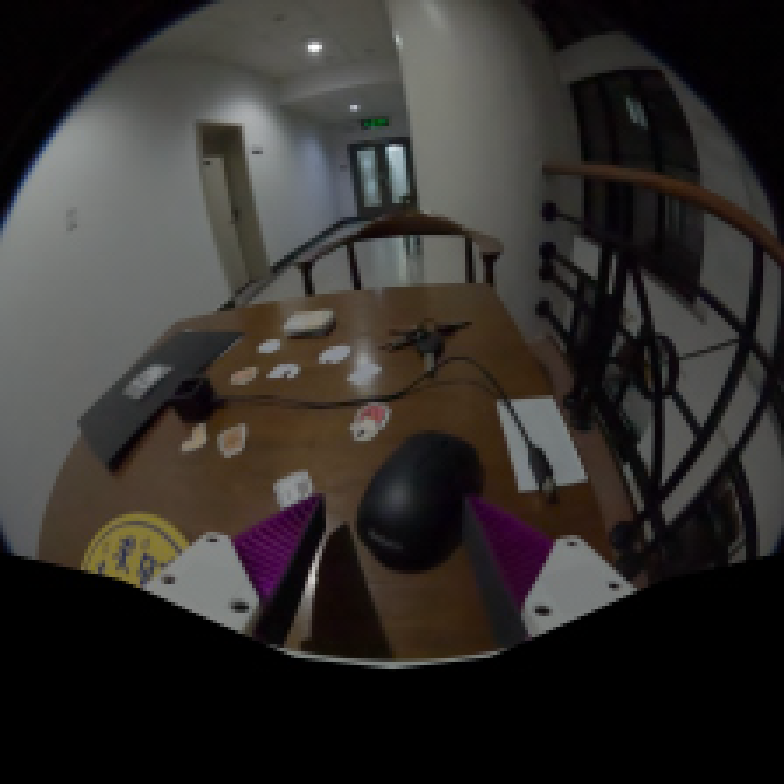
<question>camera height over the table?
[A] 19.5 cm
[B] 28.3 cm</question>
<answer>A</answer>
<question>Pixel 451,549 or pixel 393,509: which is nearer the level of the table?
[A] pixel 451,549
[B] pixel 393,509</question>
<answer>A</answer>
